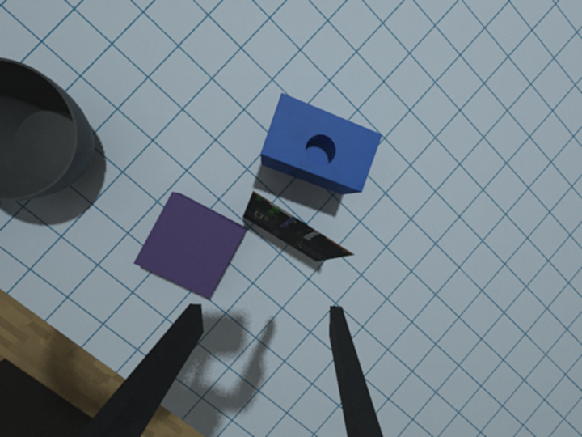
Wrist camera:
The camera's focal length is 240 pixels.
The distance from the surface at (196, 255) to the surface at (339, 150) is 18 centimetres.
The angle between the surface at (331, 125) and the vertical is 90 deg.
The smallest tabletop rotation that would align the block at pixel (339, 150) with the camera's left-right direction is 19 deg.
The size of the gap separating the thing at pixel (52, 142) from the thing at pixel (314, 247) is 15 centimetres.
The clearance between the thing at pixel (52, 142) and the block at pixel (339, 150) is 15 centimetres.
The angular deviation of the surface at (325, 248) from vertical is 20 deg.
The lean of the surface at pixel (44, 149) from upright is 90 deg.
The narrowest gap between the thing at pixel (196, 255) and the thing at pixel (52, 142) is 7 centimetres.
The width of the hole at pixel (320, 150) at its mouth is 3 centimetres.
